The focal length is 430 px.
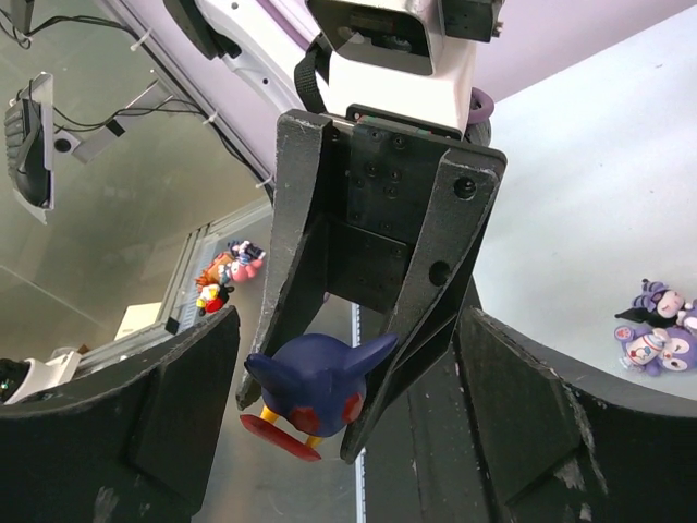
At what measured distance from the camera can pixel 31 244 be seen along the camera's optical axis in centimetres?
141.3

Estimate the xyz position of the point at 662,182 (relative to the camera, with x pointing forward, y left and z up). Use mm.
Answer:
(469, -344, 91)

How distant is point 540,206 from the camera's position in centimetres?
53.9

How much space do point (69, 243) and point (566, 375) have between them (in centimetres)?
164.4

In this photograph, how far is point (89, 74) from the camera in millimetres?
781

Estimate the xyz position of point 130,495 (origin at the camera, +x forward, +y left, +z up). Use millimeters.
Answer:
(76, 40, -42)

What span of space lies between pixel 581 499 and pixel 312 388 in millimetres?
81

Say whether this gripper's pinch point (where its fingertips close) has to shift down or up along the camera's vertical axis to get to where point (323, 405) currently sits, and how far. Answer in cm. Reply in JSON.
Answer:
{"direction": "down", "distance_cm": 2.8}

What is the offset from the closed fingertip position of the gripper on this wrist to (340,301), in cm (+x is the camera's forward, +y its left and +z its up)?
(47.5, 1.8, -3.7)

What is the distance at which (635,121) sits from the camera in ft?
1.78

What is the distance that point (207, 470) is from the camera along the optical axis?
115 mm

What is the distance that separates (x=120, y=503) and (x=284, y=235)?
122 mm

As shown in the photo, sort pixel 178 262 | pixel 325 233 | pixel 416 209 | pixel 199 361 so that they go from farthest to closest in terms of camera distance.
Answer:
1. pixel 178 262
2. pixel 325 233
3. pixel 416 209
4. pixel 199 361

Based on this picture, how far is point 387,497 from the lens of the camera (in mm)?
413

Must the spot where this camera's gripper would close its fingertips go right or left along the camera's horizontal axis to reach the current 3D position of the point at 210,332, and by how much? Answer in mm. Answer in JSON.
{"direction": "left", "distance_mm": 38}

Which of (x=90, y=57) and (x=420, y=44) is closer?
(x=420, y=44)

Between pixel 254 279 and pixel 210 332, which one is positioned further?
pixel 254 279

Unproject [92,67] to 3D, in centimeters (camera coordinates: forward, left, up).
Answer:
(77.2, 47.9, 36.2)

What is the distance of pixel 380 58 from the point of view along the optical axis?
162 millimetres

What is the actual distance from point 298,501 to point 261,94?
43.9 cm

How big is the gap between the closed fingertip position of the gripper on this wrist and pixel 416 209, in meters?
0.06

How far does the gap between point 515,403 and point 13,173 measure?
0.72 meters

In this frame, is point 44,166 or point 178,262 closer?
point 44,166

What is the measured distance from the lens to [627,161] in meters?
0.51

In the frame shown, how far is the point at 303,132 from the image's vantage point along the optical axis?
17.0cm

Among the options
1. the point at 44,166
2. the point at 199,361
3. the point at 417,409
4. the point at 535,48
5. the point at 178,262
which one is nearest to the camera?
the point at 199,361

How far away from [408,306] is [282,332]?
2.52 inches
